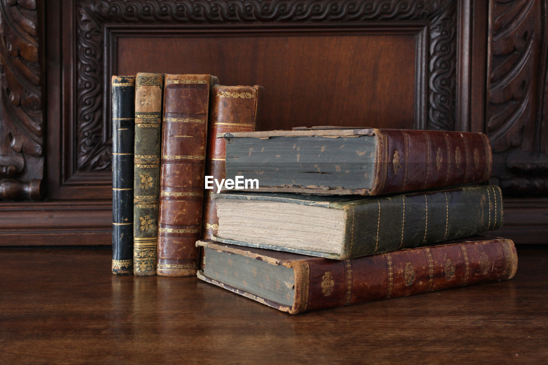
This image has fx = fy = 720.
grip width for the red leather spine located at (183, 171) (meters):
0.040
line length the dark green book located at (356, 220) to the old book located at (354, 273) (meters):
0.046
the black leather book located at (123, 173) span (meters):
0.192
